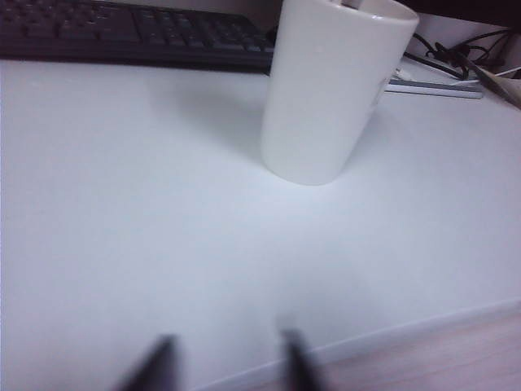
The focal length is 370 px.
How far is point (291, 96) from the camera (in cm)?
23.5
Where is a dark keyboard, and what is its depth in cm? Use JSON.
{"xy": [122, 32], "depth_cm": 35.6}
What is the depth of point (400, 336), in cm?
19.0
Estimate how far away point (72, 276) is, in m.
0.176
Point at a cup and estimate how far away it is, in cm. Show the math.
Location: (330, 89)
Endpoints: (270, 78), (379, 97)
Apparent span = sqrt((379 - 270)^2 + (97 - 78)^2) = 111 px
True span: about 7.2 cm
Distance = focal length * true span / apparent span = 370 * 7.2 / 111 = 24.0 cm
